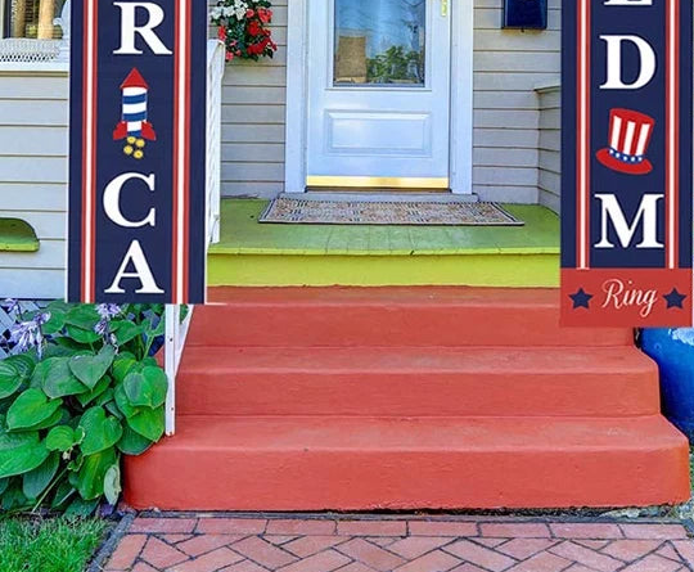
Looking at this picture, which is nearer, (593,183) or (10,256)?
(593,183)

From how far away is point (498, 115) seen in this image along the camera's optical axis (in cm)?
492

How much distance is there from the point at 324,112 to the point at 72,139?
2.35m

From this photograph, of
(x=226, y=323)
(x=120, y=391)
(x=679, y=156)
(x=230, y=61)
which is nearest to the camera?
(x=679, y=156)

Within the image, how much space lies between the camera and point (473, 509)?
312 cm

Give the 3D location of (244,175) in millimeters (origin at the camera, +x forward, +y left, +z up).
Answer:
(5111, 577, 653)

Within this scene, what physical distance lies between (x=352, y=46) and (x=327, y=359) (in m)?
2.25

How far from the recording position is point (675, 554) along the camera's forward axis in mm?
2814

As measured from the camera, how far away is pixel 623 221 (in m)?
2.63

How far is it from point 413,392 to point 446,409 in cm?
14

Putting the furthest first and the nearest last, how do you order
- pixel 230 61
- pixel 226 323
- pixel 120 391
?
1. pixel 230 61
2. pixel 226 323
3. pixel 120 391

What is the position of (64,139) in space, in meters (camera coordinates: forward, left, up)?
(3.59, 1.12, 0.60)

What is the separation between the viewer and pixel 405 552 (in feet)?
9.46

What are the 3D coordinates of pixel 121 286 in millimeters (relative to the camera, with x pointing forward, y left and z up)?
(2898, 702, 17)

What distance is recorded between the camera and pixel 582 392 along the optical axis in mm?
3288

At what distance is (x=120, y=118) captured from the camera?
283 centimetres

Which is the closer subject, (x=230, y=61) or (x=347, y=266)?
(x=347, y=266)

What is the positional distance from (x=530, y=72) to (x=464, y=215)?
107 centimetres

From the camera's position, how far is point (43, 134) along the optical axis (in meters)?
3.60

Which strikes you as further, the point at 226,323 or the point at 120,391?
the point at 226,323

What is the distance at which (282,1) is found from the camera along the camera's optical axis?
4.92 meters

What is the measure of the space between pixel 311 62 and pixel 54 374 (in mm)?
2585

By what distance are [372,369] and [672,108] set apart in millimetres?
1444
